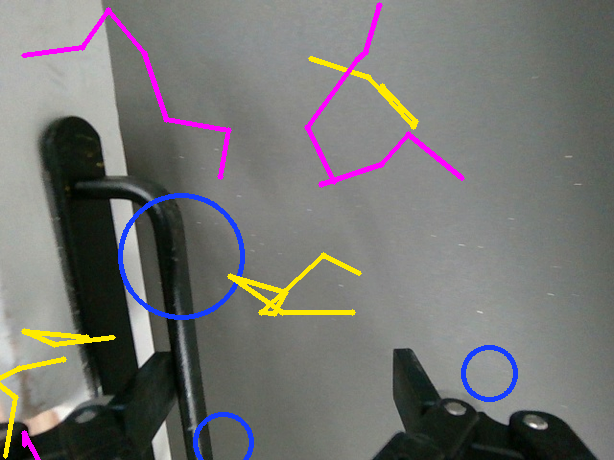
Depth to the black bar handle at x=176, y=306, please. 0.137 m
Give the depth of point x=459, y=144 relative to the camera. 0.275 m
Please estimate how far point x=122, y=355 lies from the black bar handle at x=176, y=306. 0.042 m
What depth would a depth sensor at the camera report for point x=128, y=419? 0.112 m
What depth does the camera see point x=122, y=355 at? 0.155 m
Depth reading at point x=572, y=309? 0.306 m
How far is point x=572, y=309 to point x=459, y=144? 0.172 m
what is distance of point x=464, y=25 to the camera 0.254 m
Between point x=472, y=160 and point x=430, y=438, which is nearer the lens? point x=430, y=438
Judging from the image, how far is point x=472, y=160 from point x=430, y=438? 0.235 m
